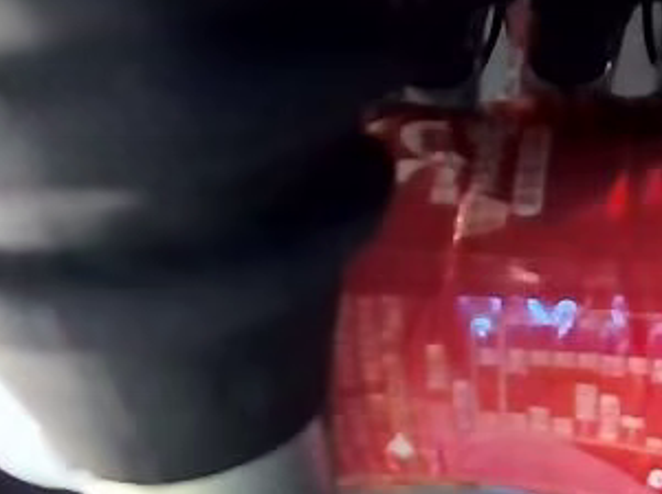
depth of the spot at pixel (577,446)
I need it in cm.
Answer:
Approximately 8.5 centimetres.
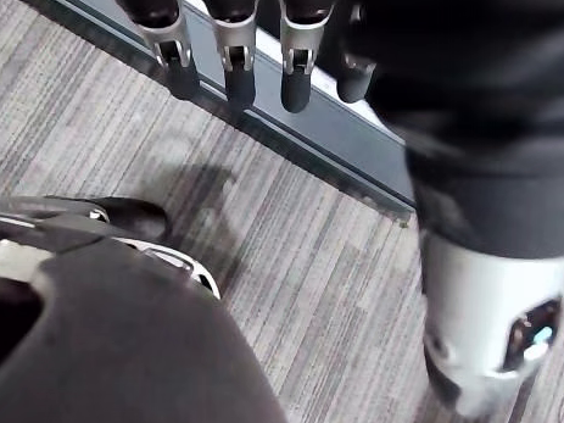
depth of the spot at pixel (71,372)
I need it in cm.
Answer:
Approximately 9.1 centimetres.
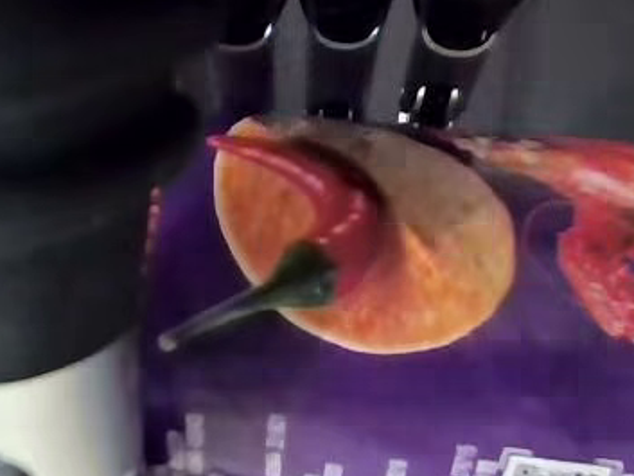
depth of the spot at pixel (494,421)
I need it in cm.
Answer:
Approximately 8.7 centimetres.
